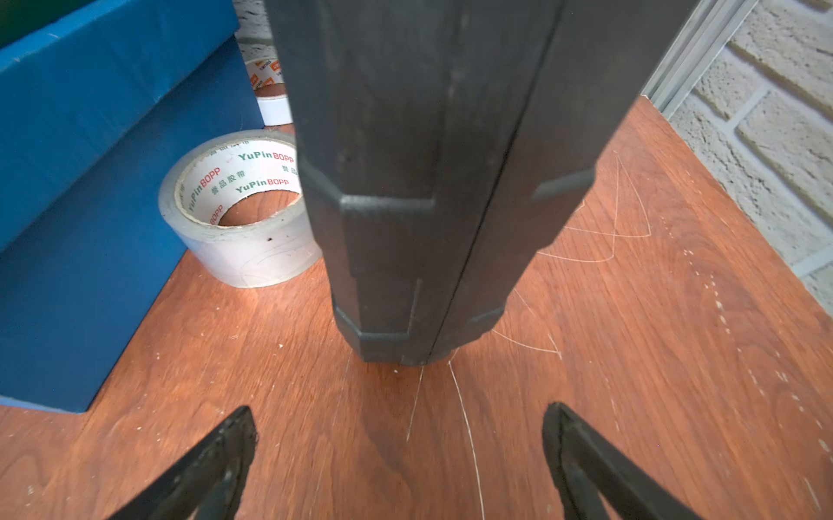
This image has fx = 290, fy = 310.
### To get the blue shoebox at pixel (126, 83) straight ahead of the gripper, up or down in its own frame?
Up

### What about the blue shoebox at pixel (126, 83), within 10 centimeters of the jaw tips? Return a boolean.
False

